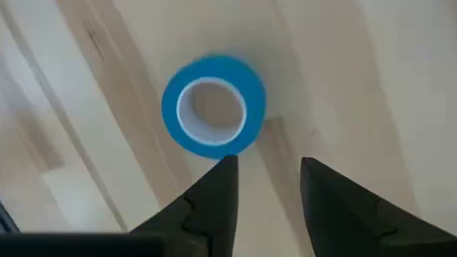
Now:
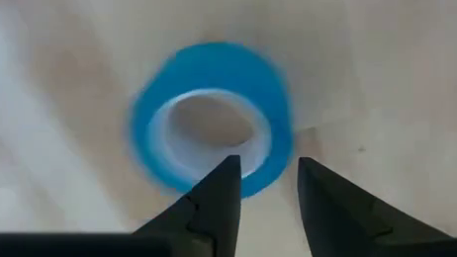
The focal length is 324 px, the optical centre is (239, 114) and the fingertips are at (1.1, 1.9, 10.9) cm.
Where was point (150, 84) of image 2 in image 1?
[174, 75]
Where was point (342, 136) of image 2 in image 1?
[300, 123]
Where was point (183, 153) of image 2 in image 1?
[191, 125]
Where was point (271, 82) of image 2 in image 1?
[254, 82]
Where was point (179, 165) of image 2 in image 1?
[189, 133]
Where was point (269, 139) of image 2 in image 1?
[245, 117]
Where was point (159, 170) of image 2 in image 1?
[176, 134]
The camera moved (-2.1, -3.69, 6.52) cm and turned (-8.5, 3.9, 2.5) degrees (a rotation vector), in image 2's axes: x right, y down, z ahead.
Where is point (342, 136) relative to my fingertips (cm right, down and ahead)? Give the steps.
Match in image 1: (300, 123)
Lens distortion: small
With the camera's turn undone = (300, 123) rotated by (8.5, -3.9, -2.5) degrees = (277, 73)
Disparity in x = 277 - 342 = -65 px
Pixels from centre = 277 - 239 = 38 px
Depth = (focal length * move right - pixels from centre * move ahead) / disparity = (324 * (-2.1) - 38 * 6.52) / (-65) = (-680.4 - 247.76) / (-65) = -928.16 / (-65) = 14.3 cm
Right of the camera = (x - centre x) * depth / focal length = (342 - 239) * 14.3 / 324 = 4.5 cm
Down from the camera = (y - centre y) * depth / focal length = (136 - 114) * 14.3 / 324 = 1.0 cm
From the fingertips = (right, down, depth) - fingertips = (4.5, 1.0, 14.3) - (1.1, 1.9, 10.9) = (3.4, -0.9, 3.4) cm
Would closing now pinch that exact spot? no
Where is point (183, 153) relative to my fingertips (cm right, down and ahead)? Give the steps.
Match in image 1: (191, 125)
Lens distortion: small
With the camera's turn undone = (191, 125) rotated by (8.5, -3.9, -2.5) degrees = (167, 79)
Disparity in y = 79 - 153 = -74 px
Pixels from centre = 79 - 114 = -35 px
Depth = (focal length * move down - pixels from centre * move ahead) / disparity = (324 * (-3.69) - (-35) * 6.52) / (-74) = (-1195.56 - (-228.2)) / (-74) = -967.36 / (-74) = 13.1 cm
Right of the camera = (x - centre x) * depth / focal length = (183 - 239) * 13.1 / 324 = -2.3 cm
Down from the camera = (y - centre y) * depth / focal length = (153 - 114) * 13.1 / 324 = 1.6 cm
From the fingertips = (right, down, depth) - fingertips = (-2.3, 1.6, 13.1) - (1.1, 1.9, 10.9) = (-3.4, -0.3, 2.2) cm
Would closing now pinch that exact spot? no
